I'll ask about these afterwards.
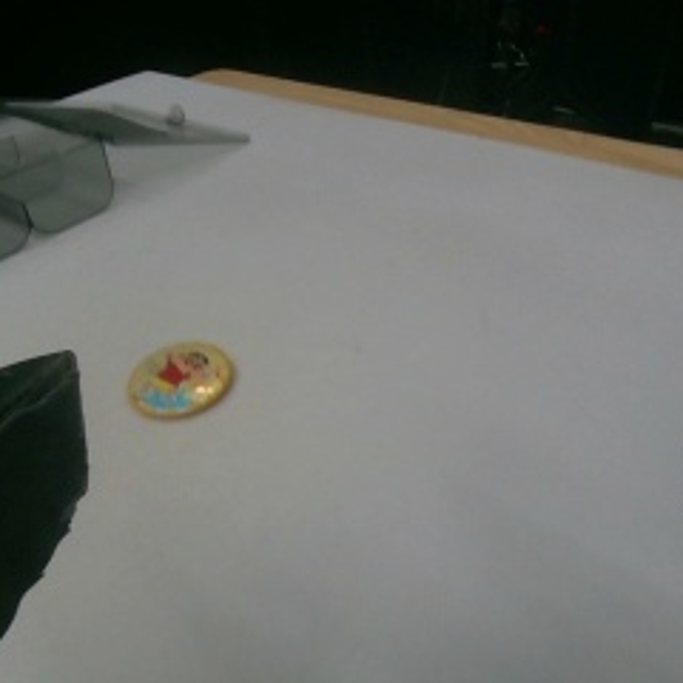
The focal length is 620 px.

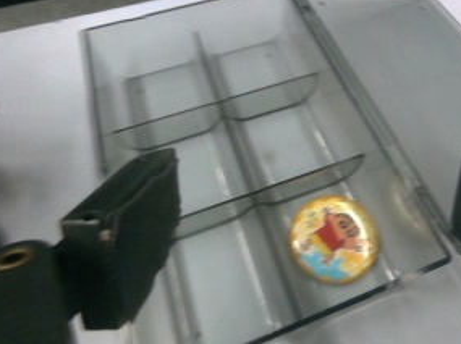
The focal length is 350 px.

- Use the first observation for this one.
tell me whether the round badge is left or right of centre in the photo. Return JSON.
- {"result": "left"}
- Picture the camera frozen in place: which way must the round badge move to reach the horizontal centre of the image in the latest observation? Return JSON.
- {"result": "left"}
